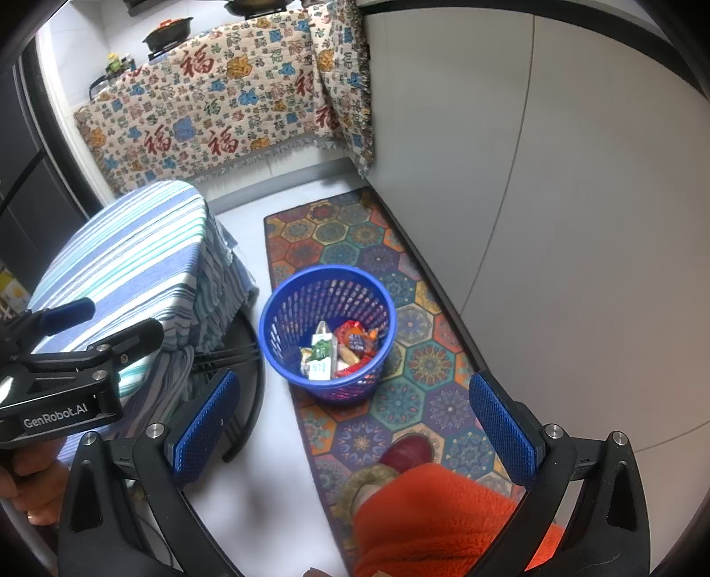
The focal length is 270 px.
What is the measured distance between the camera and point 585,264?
23.2 centimetres

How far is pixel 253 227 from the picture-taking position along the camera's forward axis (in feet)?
3.432

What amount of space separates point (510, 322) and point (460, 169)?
0.282 metres

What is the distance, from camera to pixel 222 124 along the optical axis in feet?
2.578

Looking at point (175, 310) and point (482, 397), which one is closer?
point (482, 397)

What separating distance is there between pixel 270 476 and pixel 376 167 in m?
0.946

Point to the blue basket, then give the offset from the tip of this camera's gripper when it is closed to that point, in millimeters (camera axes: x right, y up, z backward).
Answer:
(275, 302), offset (-152, 19, -401)

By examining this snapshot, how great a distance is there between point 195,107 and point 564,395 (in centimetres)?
127.1

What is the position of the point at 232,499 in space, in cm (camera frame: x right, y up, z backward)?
(-30.1, -52.0, -49.6)

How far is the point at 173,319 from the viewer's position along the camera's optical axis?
0.946 ft

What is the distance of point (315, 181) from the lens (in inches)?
46.63

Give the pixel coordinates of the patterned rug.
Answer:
(400,400)

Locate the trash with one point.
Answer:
(337, 351)

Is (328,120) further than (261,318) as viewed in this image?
Yes

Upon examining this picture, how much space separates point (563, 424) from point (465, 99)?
21.55 inches

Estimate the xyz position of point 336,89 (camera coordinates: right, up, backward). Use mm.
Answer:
(-47, 641, -682)

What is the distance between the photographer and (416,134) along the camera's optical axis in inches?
20.08

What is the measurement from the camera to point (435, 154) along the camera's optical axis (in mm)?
474

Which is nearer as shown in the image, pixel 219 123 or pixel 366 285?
pixel 366 285

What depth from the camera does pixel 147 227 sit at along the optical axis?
388 millimetres
